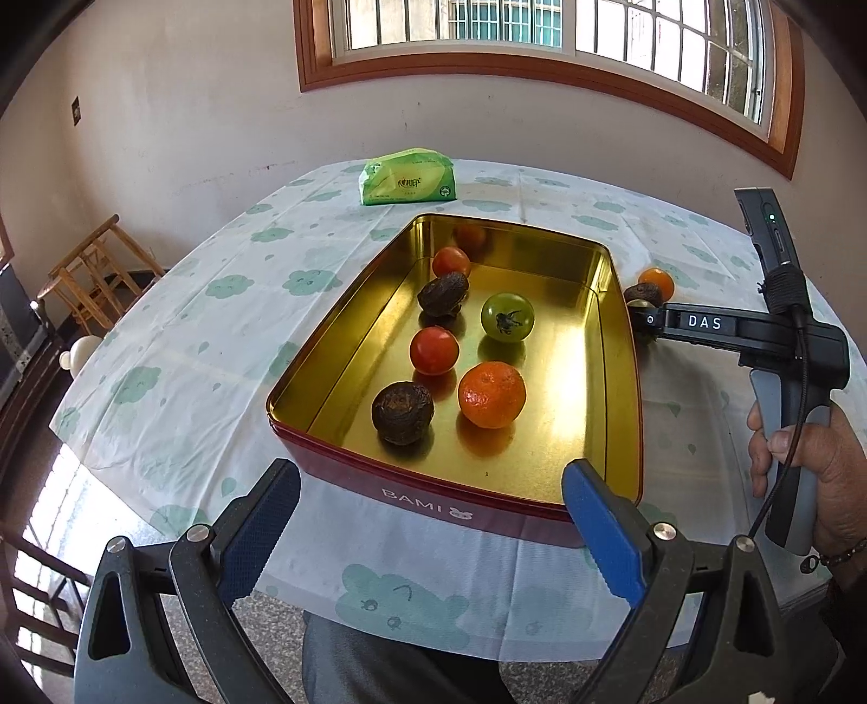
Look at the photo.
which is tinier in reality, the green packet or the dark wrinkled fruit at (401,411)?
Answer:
The dark wrinkled fruit.
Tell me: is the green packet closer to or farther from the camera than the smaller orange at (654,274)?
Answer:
Farther.
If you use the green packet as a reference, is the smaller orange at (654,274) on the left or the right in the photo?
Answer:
Right.
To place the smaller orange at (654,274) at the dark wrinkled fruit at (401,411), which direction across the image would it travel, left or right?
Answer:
Left.
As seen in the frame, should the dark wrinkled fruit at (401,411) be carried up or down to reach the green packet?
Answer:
Up.
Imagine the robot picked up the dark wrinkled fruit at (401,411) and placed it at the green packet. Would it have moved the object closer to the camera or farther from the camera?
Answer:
Farther.
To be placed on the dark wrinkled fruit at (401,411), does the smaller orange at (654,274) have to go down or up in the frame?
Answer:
Down.
